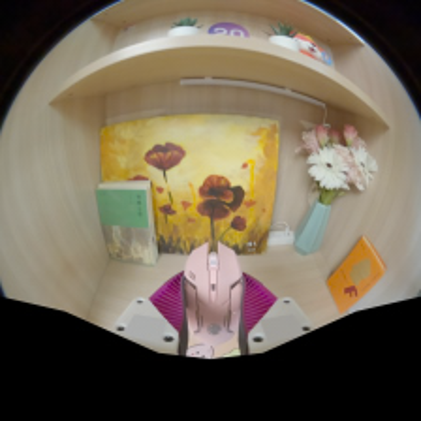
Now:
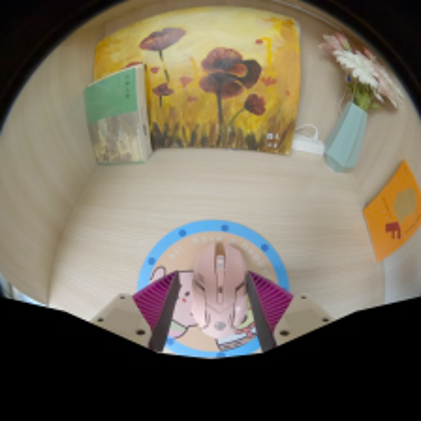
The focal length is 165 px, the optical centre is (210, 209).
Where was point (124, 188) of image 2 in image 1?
[142, 287]
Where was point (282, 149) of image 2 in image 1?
[259, 251]
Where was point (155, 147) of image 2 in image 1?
[160, 252]
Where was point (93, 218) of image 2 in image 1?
[119, 308]
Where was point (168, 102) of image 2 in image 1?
[172, 220]
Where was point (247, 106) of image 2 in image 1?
[232, 225]
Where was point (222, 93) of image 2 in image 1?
[214, 216]
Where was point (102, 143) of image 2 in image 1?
[116, 244]
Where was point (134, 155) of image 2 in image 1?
[145, 259]
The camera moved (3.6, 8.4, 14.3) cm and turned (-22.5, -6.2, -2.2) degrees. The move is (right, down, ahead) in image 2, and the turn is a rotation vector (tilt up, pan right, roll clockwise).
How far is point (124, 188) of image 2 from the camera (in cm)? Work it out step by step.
In image 1: (142, 287)
Lens distortion: too large to triangulate
Estimated depth ≈ 31.3 cm
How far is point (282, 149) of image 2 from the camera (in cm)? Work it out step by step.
In image 1: (259, 251)
Lens distortion: too large to triangulate
Estimated depth ≈ 34.3 cm
